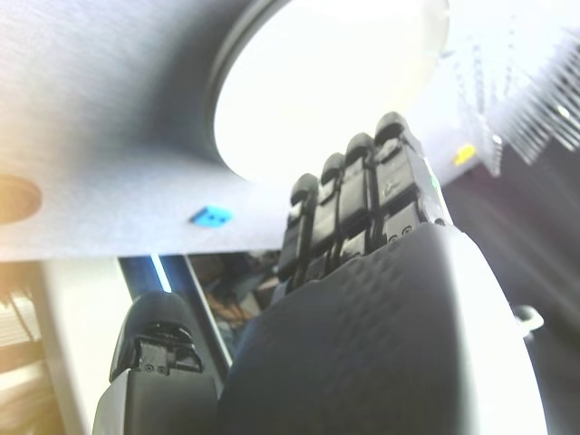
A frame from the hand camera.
1. What's the depth to the surface at (x=23, y=267)? Reply in plain English.
Depth: 50.9cm.
2. What's the depth to the surface at (x=171, y=103)? Reply in plain English.
Depth: 19.3cm.
3. What's the depth to the surface at (x=74, y=123)? Reply in plain English.
Depth: 17.0cm.
4. What's the depth to the surface at (x=56, y=91)? Reply in plain English.
Depth: 15.0cm.
5. What's the depth to the surface at (x=27, y=172)? Reply in plain English.
Depth: 18.0cm.
6. What's the depth to the surface at (x=125, y=213)? Reply in plain English.
Depth: 26.4cm.
7. Looking at this photo, what's the depth of the surface at (x=91, y=342)? Reply in plain English.
The depth is 46.8cm.
8. How far are the surface at (x=56, y=91) and the surface at (x=125, y=213) from each other? Reply in plain English.
approx 13.2cm
